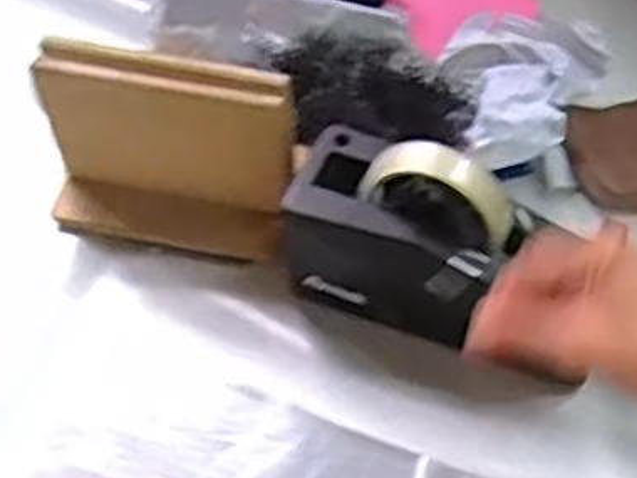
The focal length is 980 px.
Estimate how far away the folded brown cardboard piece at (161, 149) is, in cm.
63.5
